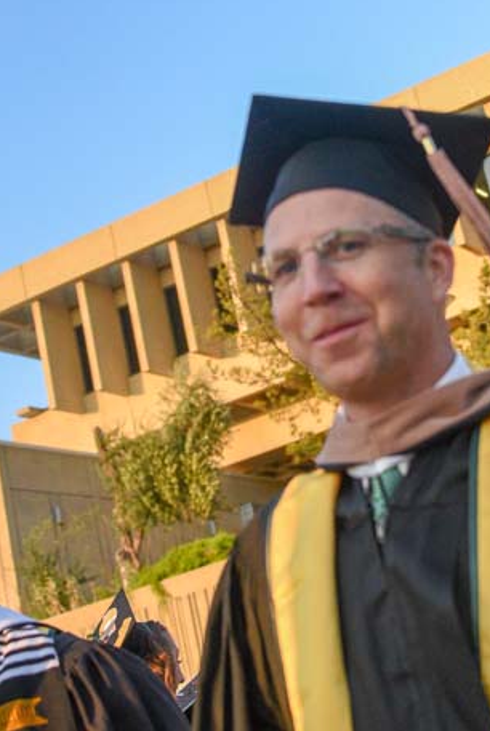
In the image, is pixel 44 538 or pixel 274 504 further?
pixel 44 538

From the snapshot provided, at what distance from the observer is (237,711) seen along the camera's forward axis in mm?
2327

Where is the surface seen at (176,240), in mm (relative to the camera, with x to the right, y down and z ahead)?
(-1701, -3122, 32445)

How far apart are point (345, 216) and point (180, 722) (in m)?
1.79

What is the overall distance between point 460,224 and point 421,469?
26823 mm

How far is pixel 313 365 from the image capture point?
2293 millimetres

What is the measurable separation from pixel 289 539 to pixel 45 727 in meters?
1.34

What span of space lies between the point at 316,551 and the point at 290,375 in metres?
19.5

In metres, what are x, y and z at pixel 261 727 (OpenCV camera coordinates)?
(0.03, 0.64, 2.33)

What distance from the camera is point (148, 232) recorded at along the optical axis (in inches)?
1286

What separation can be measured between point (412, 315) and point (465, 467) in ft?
0.93

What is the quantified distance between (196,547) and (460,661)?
56.7ft

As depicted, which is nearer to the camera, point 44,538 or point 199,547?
point 199,547

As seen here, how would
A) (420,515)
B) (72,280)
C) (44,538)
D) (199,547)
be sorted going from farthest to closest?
(72,280) → (44,538) → (199,547) → (420,515)

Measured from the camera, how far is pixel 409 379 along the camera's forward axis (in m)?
2.27

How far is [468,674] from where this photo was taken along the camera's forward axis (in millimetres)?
2011

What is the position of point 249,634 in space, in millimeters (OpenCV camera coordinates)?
(7, 490, 2388)

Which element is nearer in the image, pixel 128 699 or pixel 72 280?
pixel 128 699

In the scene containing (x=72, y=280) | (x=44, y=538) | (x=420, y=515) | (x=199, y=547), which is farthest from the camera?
(x=72, y=280)

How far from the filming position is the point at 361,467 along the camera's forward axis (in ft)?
7.56

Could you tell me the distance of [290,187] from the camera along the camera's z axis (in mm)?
2454

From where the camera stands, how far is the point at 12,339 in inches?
1492

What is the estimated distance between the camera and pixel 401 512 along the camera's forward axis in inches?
86.2
